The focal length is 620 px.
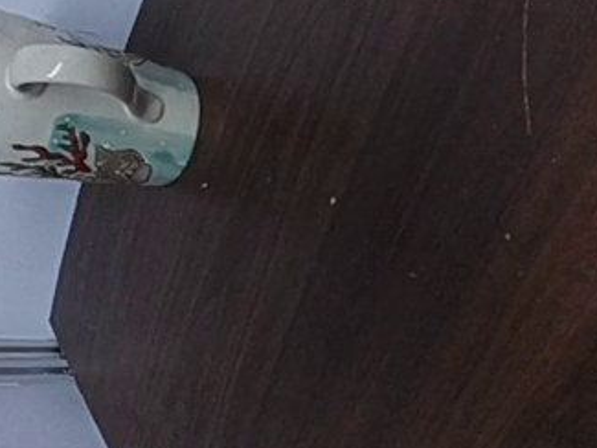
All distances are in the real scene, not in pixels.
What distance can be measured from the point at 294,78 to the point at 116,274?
223 mm

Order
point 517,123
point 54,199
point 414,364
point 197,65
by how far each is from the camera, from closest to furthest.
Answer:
point 517,123
point 414,364
point 197,65
point 54,199

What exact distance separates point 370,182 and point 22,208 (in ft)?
1.203

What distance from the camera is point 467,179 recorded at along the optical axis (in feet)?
0.727

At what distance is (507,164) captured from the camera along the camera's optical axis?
0.683ft

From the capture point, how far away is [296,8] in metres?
0.310

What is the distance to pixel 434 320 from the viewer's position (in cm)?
22.8

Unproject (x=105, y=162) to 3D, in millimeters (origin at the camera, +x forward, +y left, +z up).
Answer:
(343, 111, 34)

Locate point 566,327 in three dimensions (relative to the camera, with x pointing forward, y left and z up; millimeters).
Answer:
(186, -86, -35)

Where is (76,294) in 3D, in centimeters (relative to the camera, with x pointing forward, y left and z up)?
(51.0, 19.2, -6.1)

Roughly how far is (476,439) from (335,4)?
0.206 metres

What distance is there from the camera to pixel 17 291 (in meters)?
0.541

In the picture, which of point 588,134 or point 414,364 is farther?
point 414,364

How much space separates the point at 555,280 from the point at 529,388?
3.9cm

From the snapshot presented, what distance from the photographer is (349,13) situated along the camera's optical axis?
0.278 m

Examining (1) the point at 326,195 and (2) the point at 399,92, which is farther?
(1) the point at 326,195

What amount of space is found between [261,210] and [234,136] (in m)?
0.052

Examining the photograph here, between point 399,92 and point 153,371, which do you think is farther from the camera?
point 153,371

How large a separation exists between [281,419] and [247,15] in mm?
222

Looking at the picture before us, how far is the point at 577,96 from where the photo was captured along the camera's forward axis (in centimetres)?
18.9

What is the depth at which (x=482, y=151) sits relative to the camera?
0.217 meters

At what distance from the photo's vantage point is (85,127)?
0.320 metres

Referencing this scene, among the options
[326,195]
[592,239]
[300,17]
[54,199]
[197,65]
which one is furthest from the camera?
[54,199]
